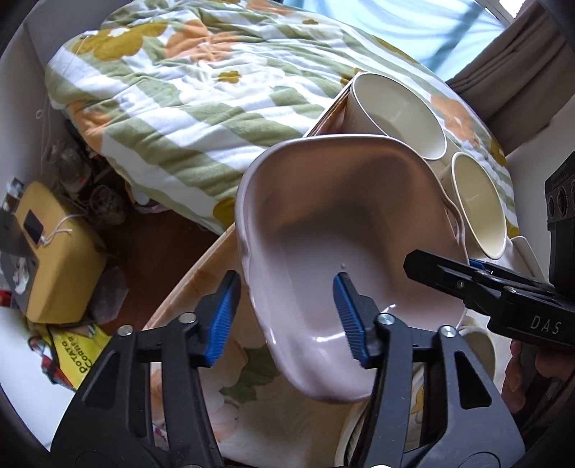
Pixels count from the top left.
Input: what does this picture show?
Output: a close view of a gripper at a smooth pinkish bowl, with pale cups and a floral cloth around it.
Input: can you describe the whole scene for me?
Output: a shiny pinkish bowl sits in the middle, between the blue-tipped black fingers of a gripper. cream-coloured cups or bowls are around it, and a leafy, flowered fabric is spread out behind. off to the left there's a yellow object and some clutter down low.
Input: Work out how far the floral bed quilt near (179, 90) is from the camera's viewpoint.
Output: 45.1 cm
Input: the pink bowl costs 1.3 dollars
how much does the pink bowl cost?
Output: 1.3 dollars
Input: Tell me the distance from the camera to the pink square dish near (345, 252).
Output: 17.6 cm
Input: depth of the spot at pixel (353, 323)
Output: 8.0 cm
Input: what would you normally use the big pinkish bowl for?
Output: it's normally used for holding or serving food.
